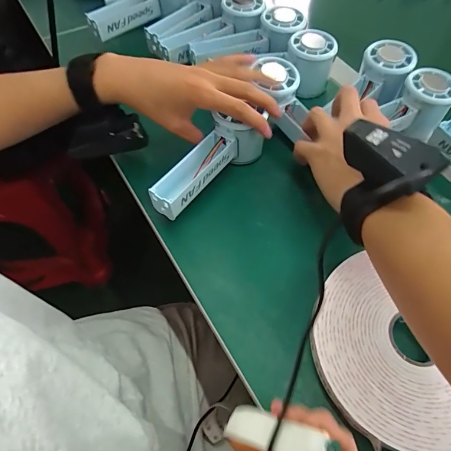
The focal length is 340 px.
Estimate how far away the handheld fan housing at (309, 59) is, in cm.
42.3
